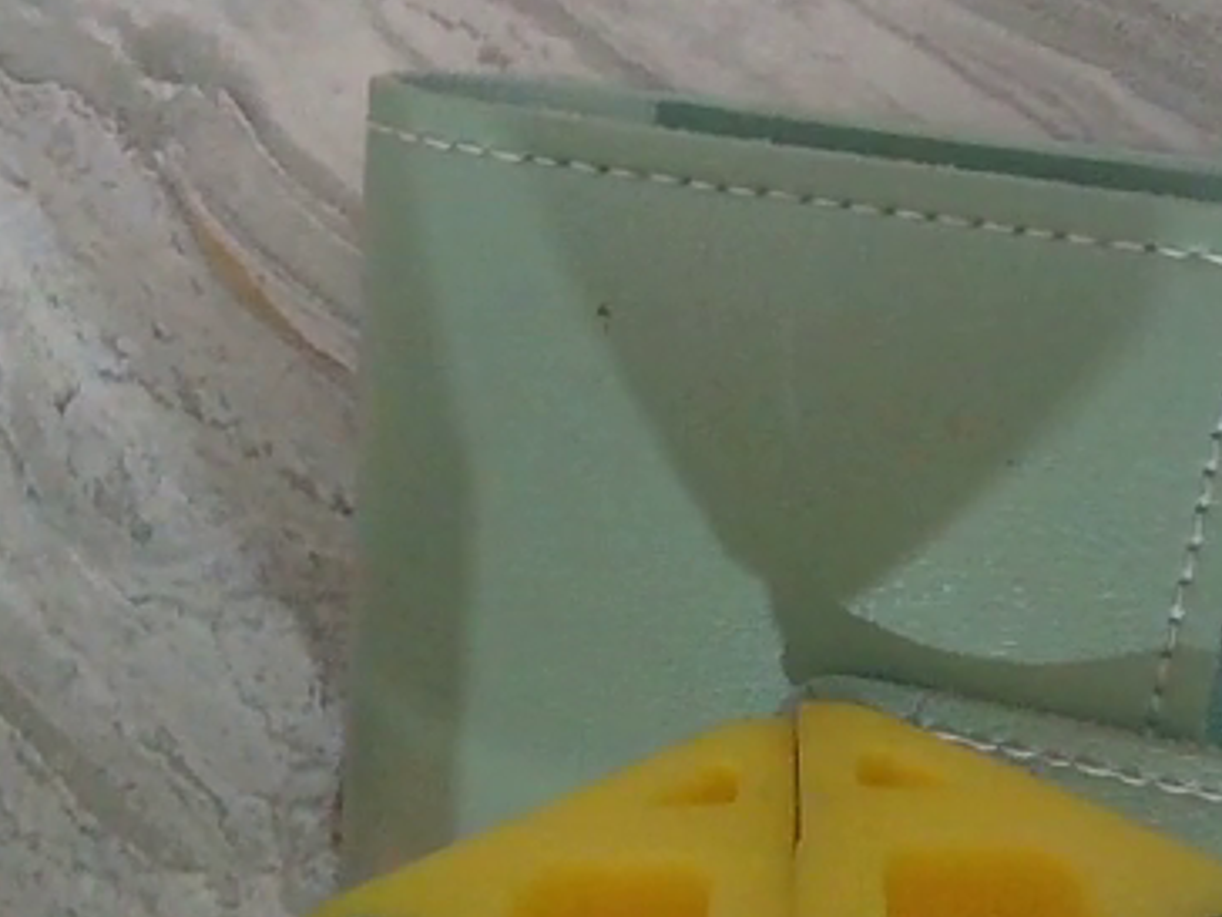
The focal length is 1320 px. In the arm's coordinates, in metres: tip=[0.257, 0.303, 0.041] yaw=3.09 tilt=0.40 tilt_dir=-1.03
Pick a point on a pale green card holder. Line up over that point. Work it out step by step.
Pale green card holder: at (847, 451)
Where the gripper would land: (822, 722)
Offset right in the image ~ 0.003 m
Offset up in the image ~ 0.022 m
Image right, in the arm's axes = (cos(yaw), sin(yaw)) = (cos(3.09), sin(3.09)) = (-0.999, 0.052)
Image up, in the arm's axes = (-sin(yaw), cos(yaw)) = (-0.052, -0.999)
Move = offset right * image right + offset up * image up = 0.003 * (-0.999, 0.052) + 0.022 * (-0.052, -0.999) = (-0.004, -0.022) m
Goal = tip + move = (0.257, 0.303) + (-0.004, -0.022) = (0.253, 0.281) m
Length of the move = sqrt((-0.004)**2 + (-0.022)**2) = 0.022 m
Lined up to begin with (within 0.02 m)? 0.022 >= 0.02, so no
